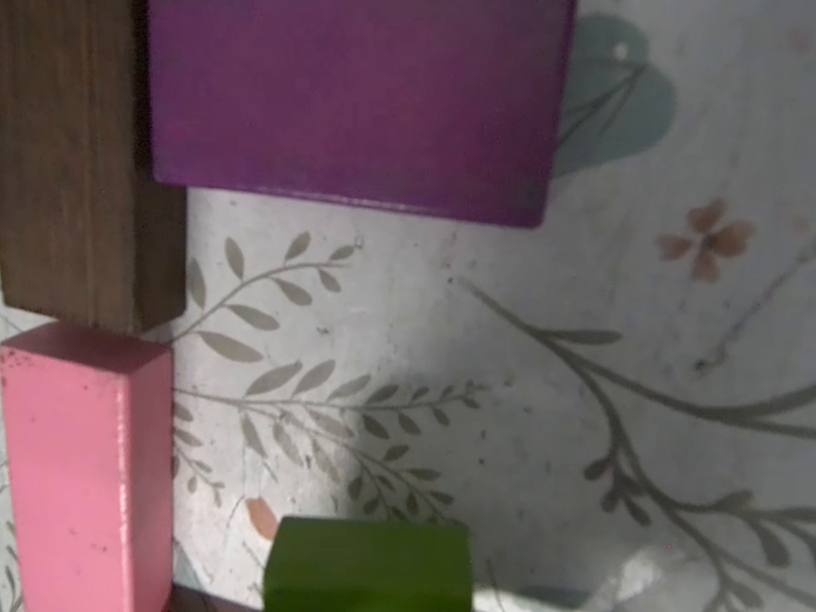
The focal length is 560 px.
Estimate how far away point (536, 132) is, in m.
0.070
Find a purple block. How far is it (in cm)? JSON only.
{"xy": [362, 92], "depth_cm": 7.5}
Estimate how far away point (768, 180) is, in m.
0.077
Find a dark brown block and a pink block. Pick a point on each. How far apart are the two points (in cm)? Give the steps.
Dark brown block: at (69, 112), depth ≈ 8.9 cm
Pink block: at (83, 484), depth ≈ 10.8 cm
Offset in the image plane ≈ 6.0 cm
Depth offset = 10.8 - 8.9 = 1.9 cm
Distance = √(offset in the image plane² + depth offset²) = √(6.0² + 1.9²) = 6.3 cm
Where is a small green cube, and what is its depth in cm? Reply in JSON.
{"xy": [366, 571], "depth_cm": 7.7}
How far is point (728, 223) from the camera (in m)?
0.080
